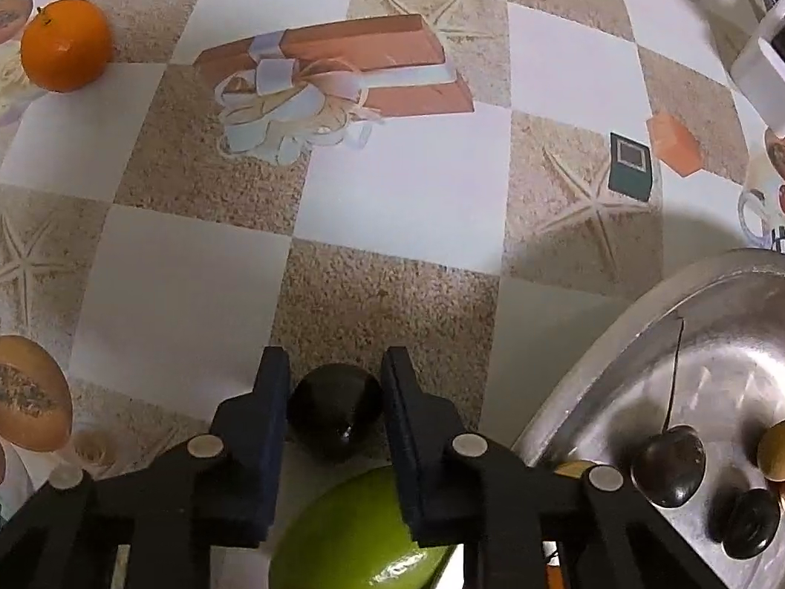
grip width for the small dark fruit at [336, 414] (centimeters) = 2.3
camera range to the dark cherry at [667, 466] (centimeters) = 9.9
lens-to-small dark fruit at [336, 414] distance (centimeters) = 10.7
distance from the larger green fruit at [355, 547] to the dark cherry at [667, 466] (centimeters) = 9.9
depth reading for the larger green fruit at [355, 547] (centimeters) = 8.7
